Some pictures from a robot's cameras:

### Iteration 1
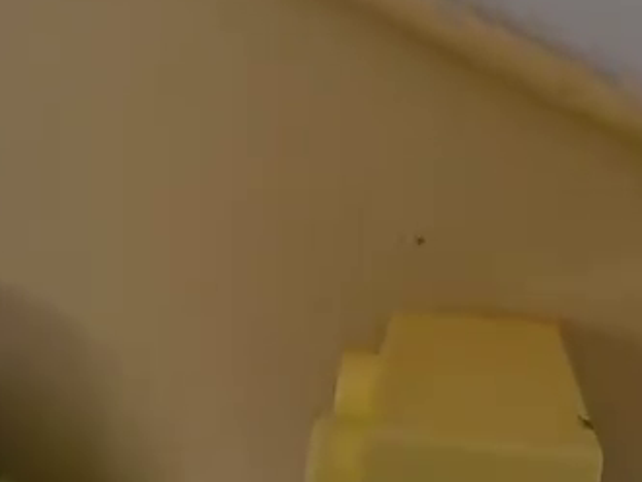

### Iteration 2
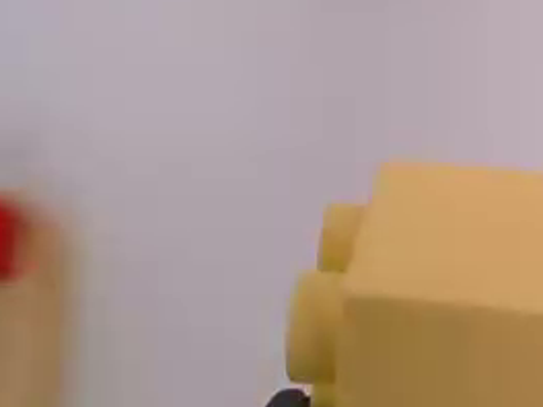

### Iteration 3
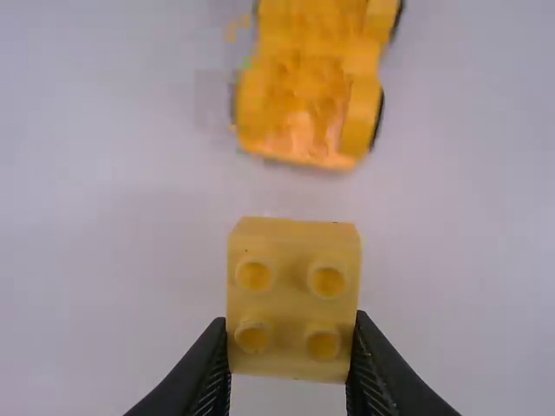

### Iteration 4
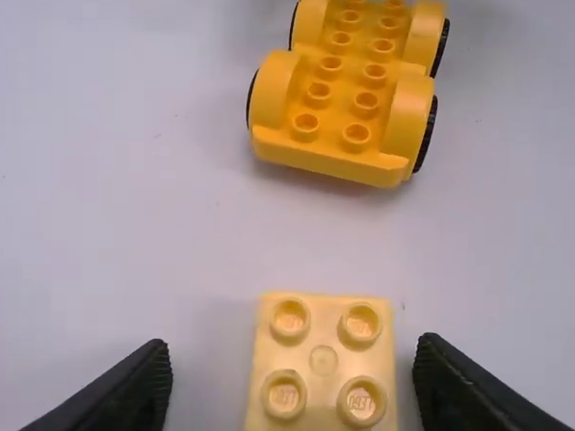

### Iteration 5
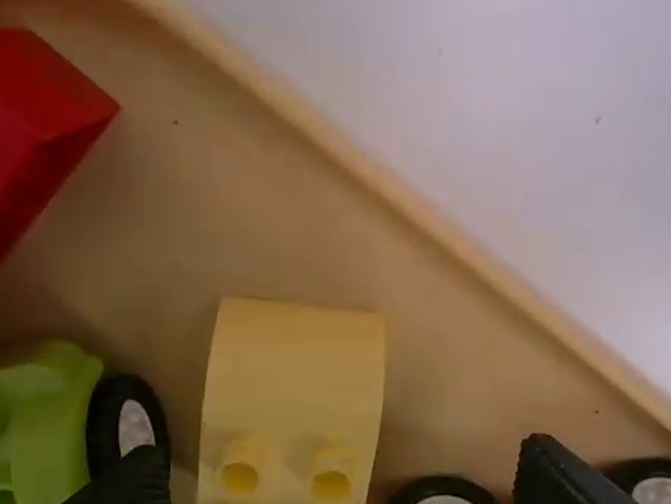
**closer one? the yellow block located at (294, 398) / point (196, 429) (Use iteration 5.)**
the yellow block located at (294, 398)

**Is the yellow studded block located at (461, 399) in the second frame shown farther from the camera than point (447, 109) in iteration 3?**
no

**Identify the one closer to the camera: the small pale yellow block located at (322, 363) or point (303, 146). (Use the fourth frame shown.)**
the small pale yellow block located at (322, 363)

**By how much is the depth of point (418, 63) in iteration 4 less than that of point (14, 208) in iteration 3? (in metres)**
0.034 m

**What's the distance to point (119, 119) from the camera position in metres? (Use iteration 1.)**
roughly 0.104 m

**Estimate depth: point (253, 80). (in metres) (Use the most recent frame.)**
roughly 0.102 m

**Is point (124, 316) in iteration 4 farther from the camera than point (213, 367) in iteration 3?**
yes

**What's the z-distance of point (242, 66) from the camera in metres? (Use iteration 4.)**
roughly 0.171 m

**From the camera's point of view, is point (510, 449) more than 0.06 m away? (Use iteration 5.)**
yes

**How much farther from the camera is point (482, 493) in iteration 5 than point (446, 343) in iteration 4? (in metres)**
0.043 m

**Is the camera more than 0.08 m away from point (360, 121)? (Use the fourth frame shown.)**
yes

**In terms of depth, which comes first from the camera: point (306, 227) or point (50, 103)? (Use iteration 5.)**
point (50, 103)

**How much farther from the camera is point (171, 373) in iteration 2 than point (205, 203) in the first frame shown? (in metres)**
0.208 m

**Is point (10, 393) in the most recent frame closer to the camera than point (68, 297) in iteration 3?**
yes

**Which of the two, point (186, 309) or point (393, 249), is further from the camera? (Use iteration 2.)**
point (186, 309)

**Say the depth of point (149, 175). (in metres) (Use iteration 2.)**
roughly 0.333 m

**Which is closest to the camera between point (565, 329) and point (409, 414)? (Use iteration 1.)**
point (409, 414)

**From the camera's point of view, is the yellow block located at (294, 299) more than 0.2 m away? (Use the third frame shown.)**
no

